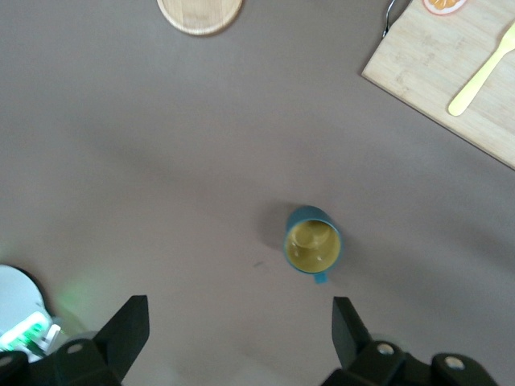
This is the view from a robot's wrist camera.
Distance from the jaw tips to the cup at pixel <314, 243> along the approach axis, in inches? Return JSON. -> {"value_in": 14.3}
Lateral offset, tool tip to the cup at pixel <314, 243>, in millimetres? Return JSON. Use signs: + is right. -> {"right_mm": 102}
